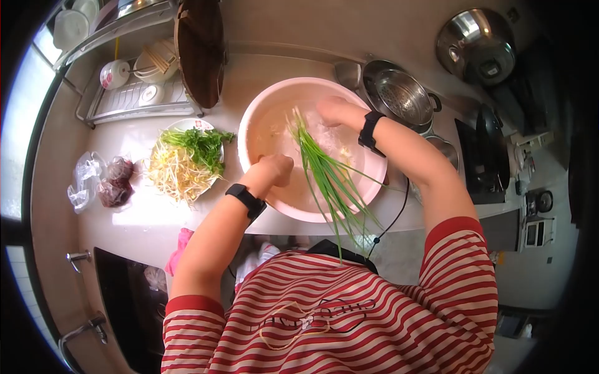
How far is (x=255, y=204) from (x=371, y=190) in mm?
254

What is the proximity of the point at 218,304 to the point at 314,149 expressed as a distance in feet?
1.218

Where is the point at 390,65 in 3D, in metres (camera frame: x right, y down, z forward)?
(0.377, -0.437, 0.571)

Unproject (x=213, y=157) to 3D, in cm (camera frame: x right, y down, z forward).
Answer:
(-17.8, -5.0, 41.2)

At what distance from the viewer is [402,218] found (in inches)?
20.26

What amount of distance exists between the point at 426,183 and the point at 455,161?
49.4cm

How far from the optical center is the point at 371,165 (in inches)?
17.71

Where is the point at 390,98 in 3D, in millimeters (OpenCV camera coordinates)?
(374, -307, 613)

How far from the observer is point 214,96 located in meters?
0.442

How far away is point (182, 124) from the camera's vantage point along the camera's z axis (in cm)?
44.9

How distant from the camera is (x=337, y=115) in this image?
0.361 m

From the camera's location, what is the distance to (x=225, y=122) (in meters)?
0.510

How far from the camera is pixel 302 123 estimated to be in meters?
0.480

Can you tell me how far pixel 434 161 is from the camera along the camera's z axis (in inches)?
8.58

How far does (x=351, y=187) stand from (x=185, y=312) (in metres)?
0.369

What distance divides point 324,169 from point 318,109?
0.445ft

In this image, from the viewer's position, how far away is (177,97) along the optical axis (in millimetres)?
466
